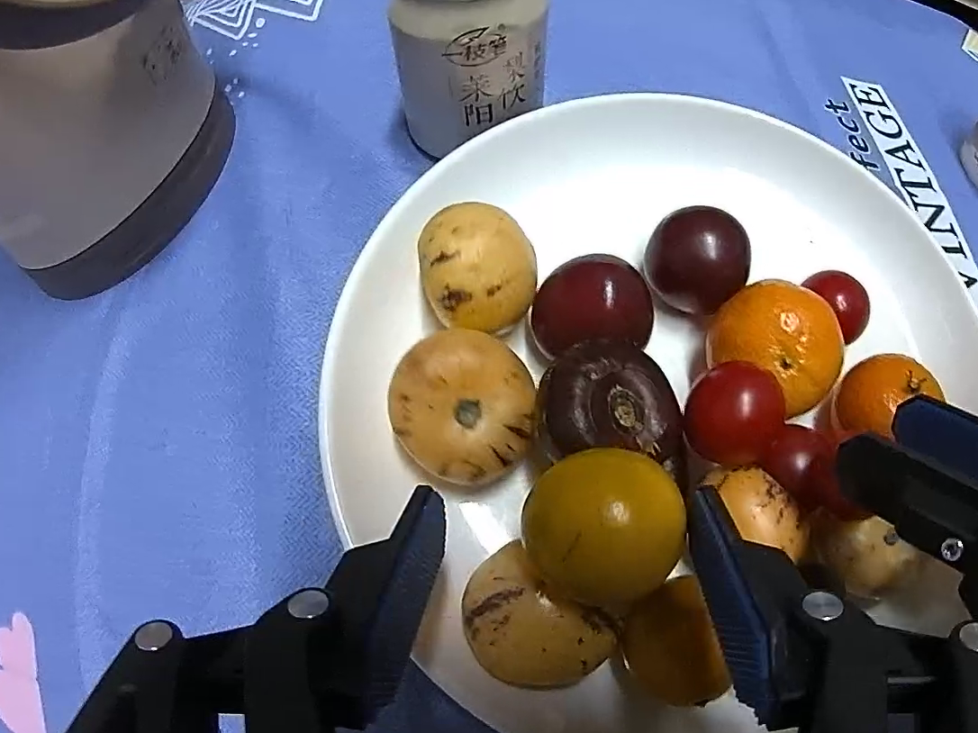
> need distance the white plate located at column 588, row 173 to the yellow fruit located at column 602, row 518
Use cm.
The yellow fruit located at column 602, row 518 lies at a distance from the white plate located at column 588, row 173 of about 15.6 cm.
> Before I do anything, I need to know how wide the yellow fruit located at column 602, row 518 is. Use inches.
The real width of the yellow fruit located at column 602, row 518 is roughly 1.4 in.
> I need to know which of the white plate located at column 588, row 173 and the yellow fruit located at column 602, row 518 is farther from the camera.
Checking the white plate located at column 588, row 173 against the yellow fruit located at column 602, row 518, the farther from the camera turns out to be the white plate.
